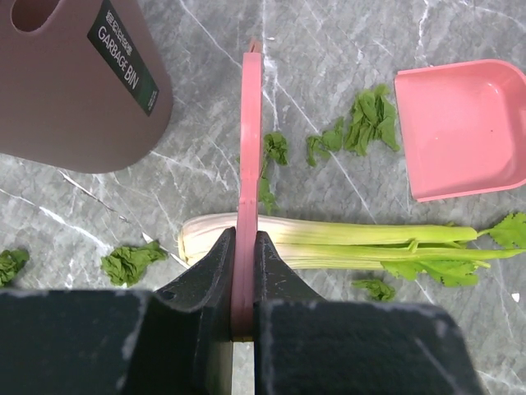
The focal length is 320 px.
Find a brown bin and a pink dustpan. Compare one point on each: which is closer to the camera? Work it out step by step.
Brown bin: pixel (86, 86), depth ~ 19.3 cm
Pink dustpan: pixel (463, 110), depth ~ 35.8 cm
Depths: 19.3 < 35.8
Closer: brown bin
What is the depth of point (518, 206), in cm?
34.6
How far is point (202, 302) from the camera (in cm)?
6.8
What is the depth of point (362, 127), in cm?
34.0
